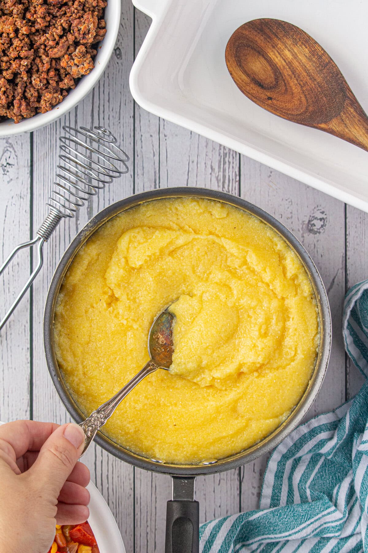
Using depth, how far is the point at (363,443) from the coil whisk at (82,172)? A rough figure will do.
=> The distance from the point at (363,443) to the coil whisk at (82,172) is 28 centimetres.
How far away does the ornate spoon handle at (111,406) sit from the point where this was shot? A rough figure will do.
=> The z-distance from the camera to the ornate spoon handle at (111,406) is 48 centimetres.
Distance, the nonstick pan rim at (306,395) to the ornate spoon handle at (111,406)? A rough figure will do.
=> Measured in 3D, the distance from the nonstick pan rim at (306,395) to the ornate spoon handle at (111,406) is 13 centimetres.
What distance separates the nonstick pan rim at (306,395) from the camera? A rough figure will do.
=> As far as I can tell, the nonstick pan rim at (306,395) is 51 centimetres from the camera.
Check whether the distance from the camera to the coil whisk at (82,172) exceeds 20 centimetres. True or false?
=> True.
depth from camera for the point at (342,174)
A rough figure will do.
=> As far as I can tell, the point at (342,174) is 55 centimetres from the camera.
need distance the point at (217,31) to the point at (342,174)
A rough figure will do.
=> The distance of the point at (217,31) from the point at (342,174) is about 14 centimetres.
